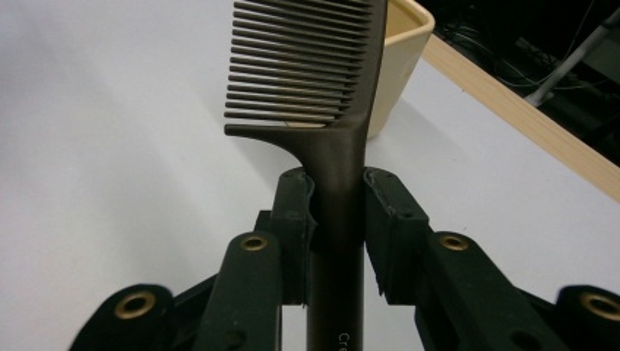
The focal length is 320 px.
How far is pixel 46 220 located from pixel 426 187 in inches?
10.90

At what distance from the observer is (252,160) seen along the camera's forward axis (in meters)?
0.256

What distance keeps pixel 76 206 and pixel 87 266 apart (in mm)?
45

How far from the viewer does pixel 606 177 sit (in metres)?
0.339

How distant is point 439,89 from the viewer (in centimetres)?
34.7

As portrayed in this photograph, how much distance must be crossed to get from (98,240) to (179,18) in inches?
10.26

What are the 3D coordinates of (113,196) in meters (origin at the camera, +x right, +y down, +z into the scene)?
(-0.137, 0.015, 0.220)

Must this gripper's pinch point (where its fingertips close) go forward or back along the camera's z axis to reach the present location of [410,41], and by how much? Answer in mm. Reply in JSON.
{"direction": "forward", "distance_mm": 86}

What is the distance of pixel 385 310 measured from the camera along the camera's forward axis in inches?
8.05

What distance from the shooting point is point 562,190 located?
28.8cm

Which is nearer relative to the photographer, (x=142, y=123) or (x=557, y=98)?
(x=142, y=123)

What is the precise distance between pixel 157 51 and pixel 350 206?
0.306 metres

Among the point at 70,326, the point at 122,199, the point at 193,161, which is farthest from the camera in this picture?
the point at 193,161

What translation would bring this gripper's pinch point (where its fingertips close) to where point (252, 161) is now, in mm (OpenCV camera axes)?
(-55, -17, 143)

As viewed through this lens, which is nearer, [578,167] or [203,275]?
[203,275]

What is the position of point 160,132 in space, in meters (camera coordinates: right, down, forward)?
(-0.121, -0.035, 0.258)

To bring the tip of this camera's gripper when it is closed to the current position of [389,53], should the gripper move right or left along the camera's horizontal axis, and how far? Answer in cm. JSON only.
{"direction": "right", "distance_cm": 4.0}

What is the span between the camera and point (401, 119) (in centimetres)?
31.1

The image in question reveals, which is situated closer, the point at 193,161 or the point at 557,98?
the point at 193,161

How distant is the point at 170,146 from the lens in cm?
25.1

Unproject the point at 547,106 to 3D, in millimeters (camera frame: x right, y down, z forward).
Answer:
(1095, -317, 1450)

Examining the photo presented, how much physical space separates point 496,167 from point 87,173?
0.340 meters

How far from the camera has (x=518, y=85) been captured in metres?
1.499

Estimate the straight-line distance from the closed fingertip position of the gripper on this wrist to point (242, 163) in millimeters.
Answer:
154

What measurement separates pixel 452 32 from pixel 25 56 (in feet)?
6.067

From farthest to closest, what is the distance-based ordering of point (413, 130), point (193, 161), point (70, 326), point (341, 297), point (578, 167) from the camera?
point (578, 167), point (413, 130), point (193, 161), point (70, 326), point (341, 297)

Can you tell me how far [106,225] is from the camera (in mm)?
208
